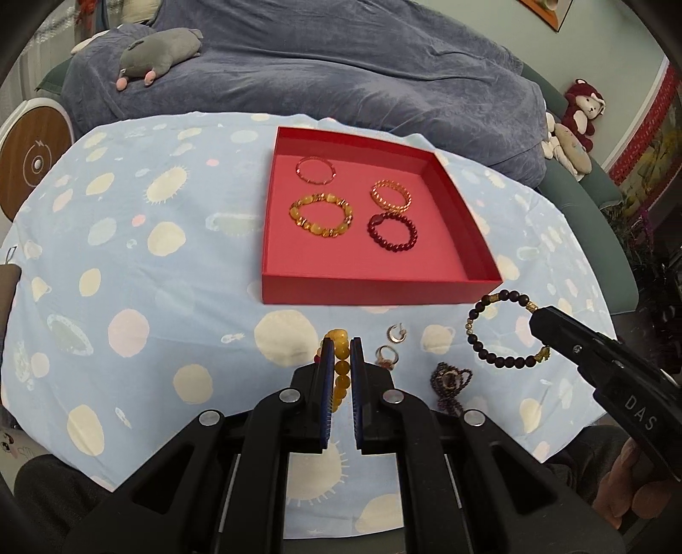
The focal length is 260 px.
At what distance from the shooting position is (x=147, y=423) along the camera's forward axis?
0.457 ft

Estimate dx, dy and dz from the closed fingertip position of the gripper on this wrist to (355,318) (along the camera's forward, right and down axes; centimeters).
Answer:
(10.5, 1.3, 0.3)

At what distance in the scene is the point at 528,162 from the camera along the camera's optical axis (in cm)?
92.2

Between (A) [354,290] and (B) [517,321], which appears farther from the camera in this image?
(B) [517,321]

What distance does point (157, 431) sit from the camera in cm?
13.9

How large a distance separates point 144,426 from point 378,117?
96.8cm

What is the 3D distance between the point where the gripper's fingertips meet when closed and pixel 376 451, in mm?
67

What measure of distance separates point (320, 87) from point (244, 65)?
34.9 cm

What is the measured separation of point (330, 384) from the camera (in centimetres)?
8.9

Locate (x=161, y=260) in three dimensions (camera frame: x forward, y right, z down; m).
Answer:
(0.215, -0.178, -0.017)

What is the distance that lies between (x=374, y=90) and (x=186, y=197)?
31.68 inches

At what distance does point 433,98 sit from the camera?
0.901m

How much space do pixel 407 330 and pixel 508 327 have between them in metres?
0.150

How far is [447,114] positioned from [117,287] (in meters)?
1.106

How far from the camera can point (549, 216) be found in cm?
50.6

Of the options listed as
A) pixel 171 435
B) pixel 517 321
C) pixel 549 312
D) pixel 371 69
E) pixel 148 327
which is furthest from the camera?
pixel 371 69

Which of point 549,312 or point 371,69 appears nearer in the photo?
point 549,312

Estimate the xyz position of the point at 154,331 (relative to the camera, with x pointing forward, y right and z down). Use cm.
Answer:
(18.1, -16.0, 4.7)

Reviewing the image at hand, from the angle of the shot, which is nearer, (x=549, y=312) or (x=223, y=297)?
(x=549, y=312)

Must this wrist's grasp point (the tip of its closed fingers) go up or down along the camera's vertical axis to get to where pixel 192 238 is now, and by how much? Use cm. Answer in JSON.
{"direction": "up", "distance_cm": 7.4}

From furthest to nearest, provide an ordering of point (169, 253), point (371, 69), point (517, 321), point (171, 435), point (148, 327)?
point (371, 69), point (517, 321), point (169, 253), point (148, 327), point (171, 435)

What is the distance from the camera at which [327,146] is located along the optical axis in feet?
1.111

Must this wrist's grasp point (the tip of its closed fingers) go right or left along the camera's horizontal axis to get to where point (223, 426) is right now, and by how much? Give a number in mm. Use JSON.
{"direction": "left", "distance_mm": 34}

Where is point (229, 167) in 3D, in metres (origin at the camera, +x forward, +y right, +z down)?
(0.306, -0.149, -0.146)

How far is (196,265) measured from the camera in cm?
22.3

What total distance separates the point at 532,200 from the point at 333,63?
0.932m

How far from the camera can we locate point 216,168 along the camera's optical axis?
299 millimetres
